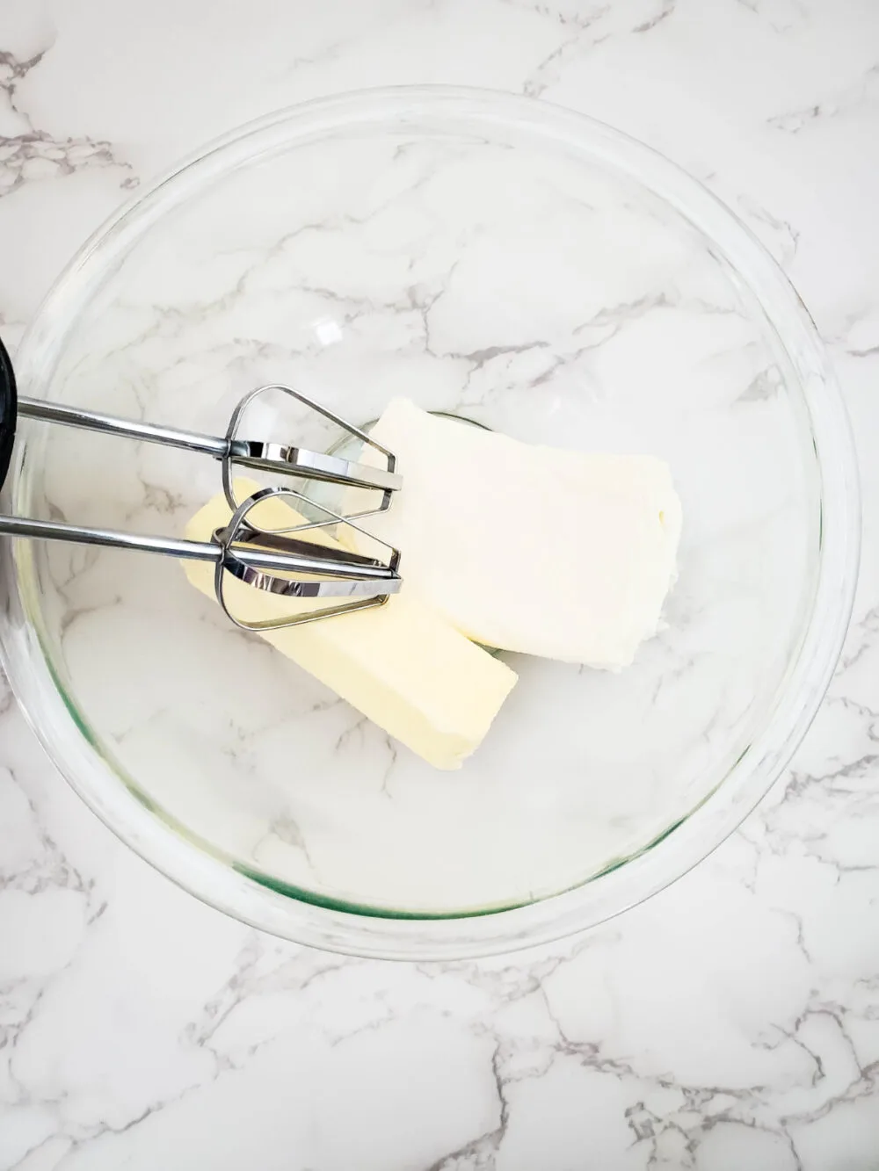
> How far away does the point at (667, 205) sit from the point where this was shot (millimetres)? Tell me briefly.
351 millimetres.
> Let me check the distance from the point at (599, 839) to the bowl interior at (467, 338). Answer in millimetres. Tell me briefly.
Looks like 160 millimetres.
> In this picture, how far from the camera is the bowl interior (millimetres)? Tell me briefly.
Somewhere near 377 millimetres.
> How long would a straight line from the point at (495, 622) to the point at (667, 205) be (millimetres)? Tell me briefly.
Just about 133 millimetres.
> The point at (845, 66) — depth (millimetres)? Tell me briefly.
Close to 395 millimetres.
